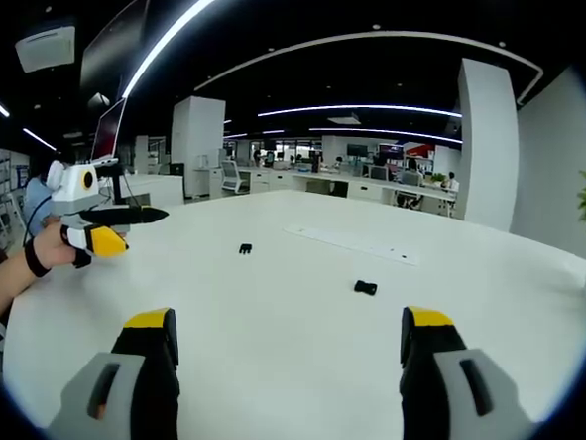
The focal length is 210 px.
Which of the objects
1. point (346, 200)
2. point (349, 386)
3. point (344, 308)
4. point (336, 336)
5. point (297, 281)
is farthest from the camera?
point (346, 200)

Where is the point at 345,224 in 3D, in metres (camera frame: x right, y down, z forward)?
(0.137, 0.013, 0.537)

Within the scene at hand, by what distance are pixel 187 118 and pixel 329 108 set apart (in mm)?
3471

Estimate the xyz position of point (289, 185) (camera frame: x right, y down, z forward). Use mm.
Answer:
(-54, -478, 2865)

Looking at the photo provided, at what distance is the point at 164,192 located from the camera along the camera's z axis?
1840 mm

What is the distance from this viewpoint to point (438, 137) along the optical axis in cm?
426.2

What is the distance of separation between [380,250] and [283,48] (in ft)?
10.975

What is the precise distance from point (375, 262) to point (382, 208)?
22.10 inches

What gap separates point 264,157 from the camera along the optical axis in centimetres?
506.0

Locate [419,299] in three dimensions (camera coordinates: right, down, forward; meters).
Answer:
(0.167, 0.103, 0.224)

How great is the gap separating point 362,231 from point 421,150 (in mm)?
5659

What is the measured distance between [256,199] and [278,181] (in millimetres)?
2127

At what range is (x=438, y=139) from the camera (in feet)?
14.215

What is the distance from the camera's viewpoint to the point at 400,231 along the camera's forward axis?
498 mm

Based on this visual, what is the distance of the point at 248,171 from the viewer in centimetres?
327.1

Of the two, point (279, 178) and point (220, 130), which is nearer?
point (279, 178)

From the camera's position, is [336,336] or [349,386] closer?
[349,386]

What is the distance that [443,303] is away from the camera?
0.685 ft

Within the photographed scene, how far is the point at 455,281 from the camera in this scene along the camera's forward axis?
0.255 meters

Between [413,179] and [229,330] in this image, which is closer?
[229,330]

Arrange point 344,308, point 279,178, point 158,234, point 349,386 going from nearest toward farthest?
point 349,386 < point 344,308 < point 158,234 < point 279,178

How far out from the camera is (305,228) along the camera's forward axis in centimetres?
49.2

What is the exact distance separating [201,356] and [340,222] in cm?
47.9
